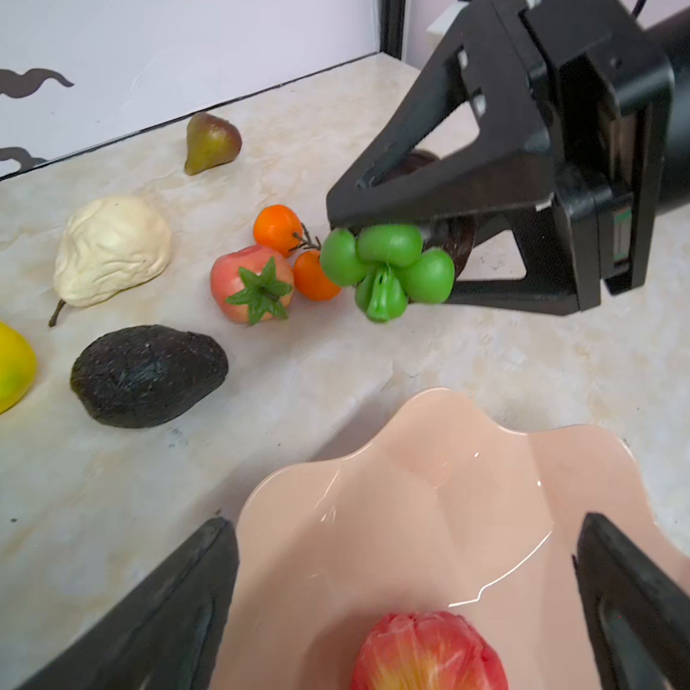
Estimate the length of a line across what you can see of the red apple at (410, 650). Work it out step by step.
Real span ≈ 5.2 cm
Opposite edges: (359, 650), (493, 650)
Span in the image = 493 - 359 = 134 px
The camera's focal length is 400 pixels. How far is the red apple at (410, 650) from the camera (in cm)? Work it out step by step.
Depth = focal length × real span / span in the image = 400 × 5.2 / 134 = 15.5 cm
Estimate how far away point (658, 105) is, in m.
0.095
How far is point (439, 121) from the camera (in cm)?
14.2
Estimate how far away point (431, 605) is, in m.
0.212
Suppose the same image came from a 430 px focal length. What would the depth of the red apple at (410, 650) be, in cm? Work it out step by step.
Depth = focal length × real span / span in the image = 430 × 5.2 / 134 = 16.7 cm
